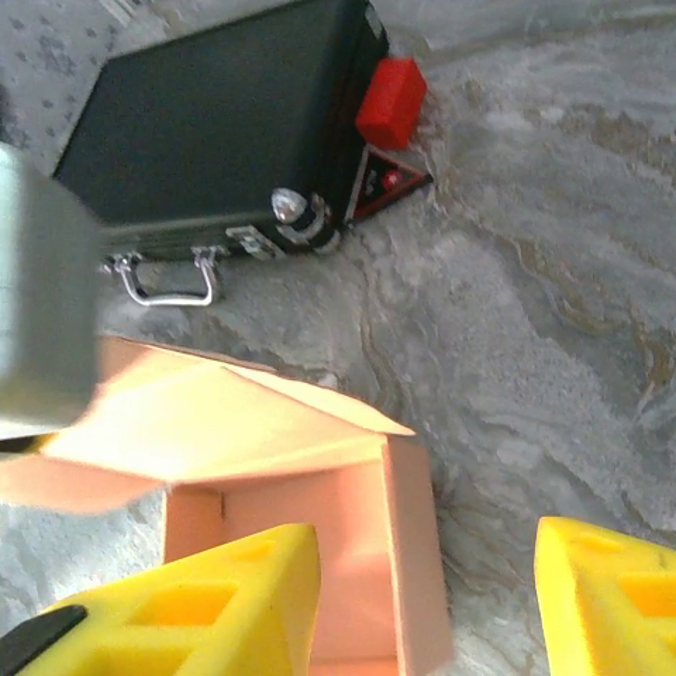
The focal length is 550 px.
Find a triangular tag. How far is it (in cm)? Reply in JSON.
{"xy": [386, 179], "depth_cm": 39.5}
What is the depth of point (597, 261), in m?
0.312
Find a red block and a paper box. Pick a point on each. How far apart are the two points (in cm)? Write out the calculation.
Red block: pixel (389, 111), depth ≈ 38.9 cm
Paper box: pixel (252, 449), depth ≈ 26.9 cm
Difference in the image plane ≈ 22.4 cm
Depth difference = 38.9 − 26.9 = 12.0 cm
Distance = √(difference in the image plane² + depth difference²) = √(22.4² + 12.0²) = 25.4 cm
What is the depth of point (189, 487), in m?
0.321
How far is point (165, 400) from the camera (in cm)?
20.4
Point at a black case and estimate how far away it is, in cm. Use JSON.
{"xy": [199, 123], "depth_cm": 41.9}
